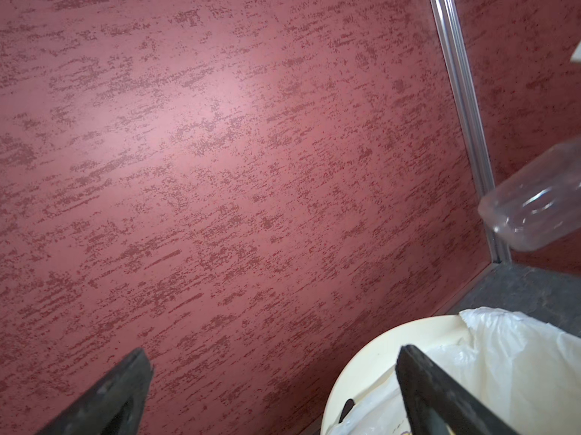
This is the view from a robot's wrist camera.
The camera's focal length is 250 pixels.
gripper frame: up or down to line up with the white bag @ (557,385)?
You'd move down.
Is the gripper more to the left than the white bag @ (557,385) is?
Yes
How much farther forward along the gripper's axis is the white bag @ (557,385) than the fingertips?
0.087m more.
